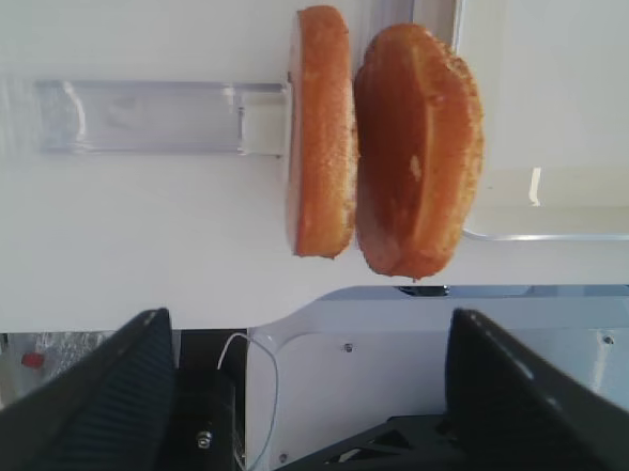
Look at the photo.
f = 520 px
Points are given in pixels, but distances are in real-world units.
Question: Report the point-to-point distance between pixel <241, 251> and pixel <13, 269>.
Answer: 11.2 cm

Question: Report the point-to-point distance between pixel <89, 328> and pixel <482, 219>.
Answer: 21.0 cm

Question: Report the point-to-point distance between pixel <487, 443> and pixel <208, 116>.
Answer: 19.1 cm

